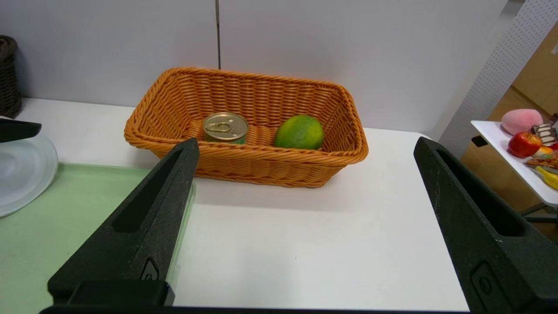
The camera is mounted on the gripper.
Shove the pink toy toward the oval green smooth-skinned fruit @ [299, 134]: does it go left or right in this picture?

left

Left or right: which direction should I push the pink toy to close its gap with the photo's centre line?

left

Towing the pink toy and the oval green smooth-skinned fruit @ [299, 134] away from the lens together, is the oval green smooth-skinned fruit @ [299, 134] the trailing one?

yes

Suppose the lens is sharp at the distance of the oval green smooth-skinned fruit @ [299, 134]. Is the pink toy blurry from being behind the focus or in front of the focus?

behind the focus

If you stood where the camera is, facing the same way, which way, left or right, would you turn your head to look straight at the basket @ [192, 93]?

left

